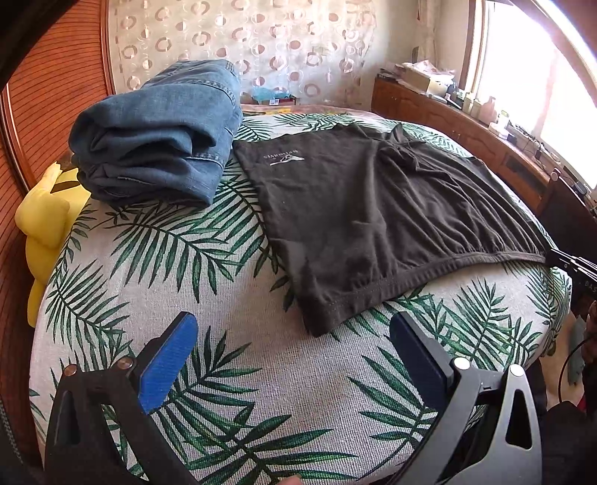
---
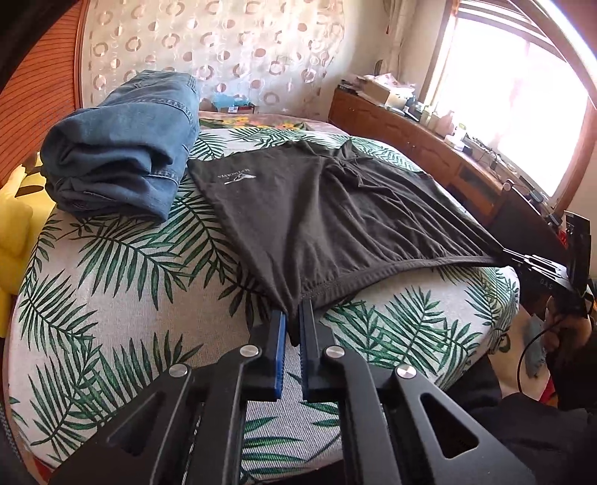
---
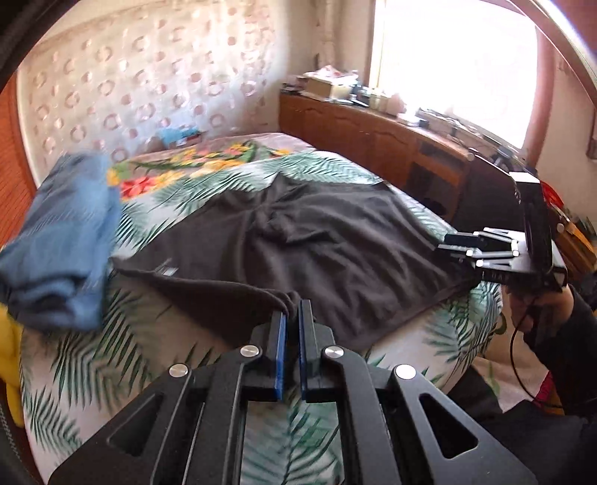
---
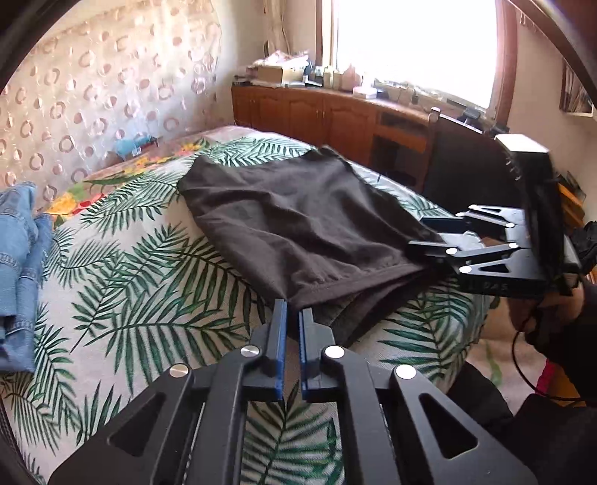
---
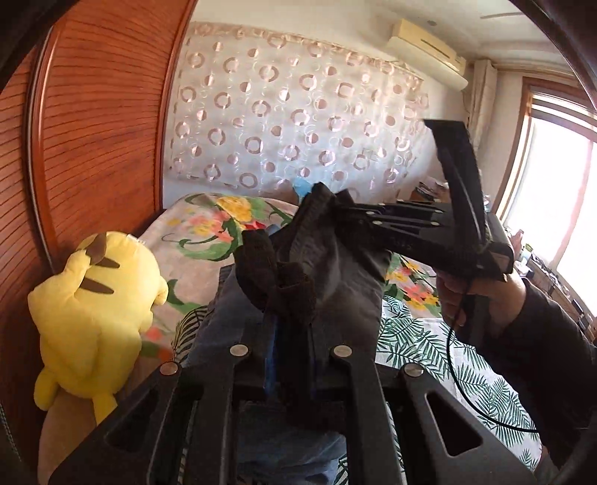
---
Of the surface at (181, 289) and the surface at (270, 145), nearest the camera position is the surface at (181, 289).
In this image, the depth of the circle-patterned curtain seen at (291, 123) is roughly 1666 mm.
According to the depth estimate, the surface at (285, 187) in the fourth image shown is 264 mm from the camera.
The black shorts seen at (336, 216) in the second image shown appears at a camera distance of 225 mm.
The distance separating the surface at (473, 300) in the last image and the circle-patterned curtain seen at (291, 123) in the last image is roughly 1858 mm.
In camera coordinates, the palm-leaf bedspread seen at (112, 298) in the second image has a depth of 128 mm.
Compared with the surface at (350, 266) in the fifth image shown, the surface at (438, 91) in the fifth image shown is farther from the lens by 1305 mm.
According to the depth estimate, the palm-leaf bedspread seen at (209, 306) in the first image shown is 127 mm from the camera.
